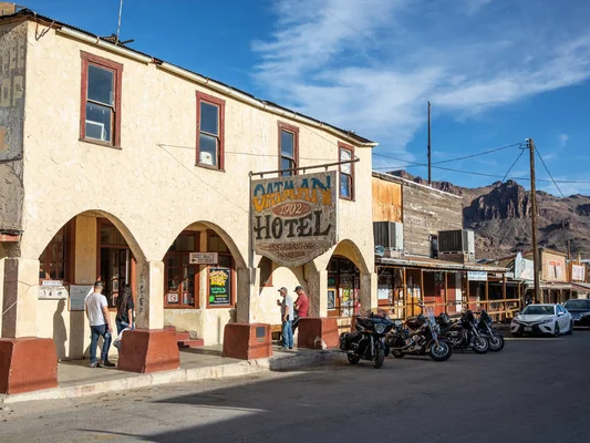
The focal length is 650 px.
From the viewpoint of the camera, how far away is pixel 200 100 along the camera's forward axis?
604 inches

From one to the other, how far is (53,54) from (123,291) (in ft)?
16.6

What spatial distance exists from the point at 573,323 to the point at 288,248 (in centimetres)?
2118

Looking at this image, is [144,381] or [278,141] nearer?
[144,381]

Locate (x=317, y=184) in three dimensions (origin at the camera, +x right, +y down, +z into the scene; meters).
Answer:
(0.51, -0.86, 15.02)

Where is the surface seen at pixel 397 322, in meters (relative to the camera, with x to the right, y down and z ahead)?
(2.84, 2.80, 17.90)

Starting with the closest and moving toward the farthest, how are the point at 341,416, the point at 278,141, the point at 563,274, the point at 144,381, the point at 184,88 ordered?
the point at 341,416, the point at 144,381, the point at 184,88, the point at 278,141, the point at 563,274

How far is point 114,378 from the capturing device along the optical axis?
11839 millimetres

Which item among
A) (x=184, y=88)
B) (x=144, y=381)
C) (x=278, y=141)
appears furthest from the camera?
(x=278, y=141)

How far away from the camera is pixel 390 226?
26590 millimetres

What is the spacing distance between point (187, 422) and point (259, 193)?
27.7 ft

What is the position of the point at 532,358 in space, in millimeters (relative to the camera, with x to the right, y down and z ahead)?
(6447, 3703, 17557)

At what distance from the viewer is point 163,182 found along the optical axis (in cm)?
1417

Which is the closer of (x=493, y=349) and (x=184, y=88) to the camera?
(x=184, y=88)

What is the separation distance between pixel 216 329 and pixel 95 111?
751 cm

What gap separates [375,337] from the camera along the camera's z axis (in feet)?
50.2

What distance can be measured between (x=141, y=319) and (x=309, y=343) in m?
5.63

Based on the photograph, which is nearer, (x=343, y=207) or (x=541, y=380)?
(x=541, y=380)

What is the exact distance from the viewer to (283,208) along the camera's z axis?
619 inches

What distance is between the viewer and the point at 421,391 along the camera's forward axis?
1145 cm

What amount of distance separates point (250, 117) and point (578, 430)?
1130 centimetres

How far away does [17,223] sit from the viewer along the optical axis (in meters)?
11.3

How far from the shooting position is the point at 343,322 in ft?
76.9
